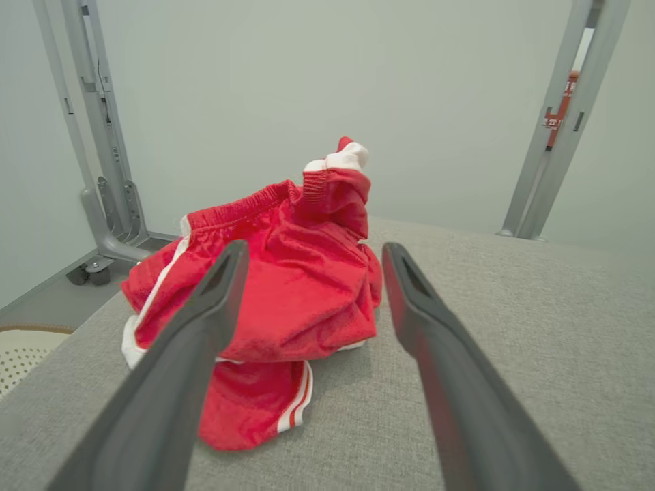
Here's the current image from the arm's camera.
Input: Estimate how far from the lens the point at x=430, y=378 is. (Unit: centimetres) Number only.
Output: 7.4
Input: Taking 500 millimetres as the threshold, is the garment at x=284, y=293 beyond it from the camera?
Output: No.
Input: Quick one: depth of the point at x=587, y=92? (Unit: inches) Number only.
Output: 23.6
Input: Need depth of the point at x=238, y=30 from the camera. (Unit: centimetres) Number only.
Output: 66.3
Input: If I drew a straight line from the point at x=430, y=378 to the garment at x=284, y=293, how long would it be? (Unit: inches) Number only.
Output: 6.0
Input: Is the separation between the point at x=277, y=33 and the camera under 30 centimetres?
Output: No.
